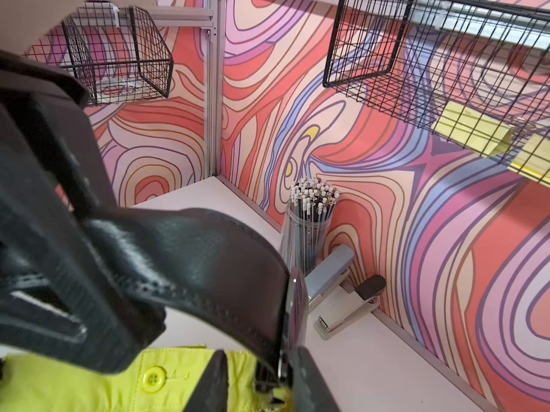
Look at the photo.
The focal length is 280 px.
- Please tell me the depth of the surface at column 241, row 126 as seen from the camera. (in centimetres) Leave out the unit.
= 72.3
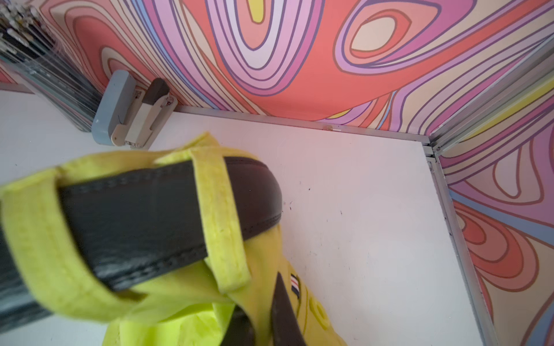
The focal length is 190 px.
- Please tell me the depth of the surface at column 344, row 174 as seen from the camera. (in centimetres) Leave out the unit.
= 42.0
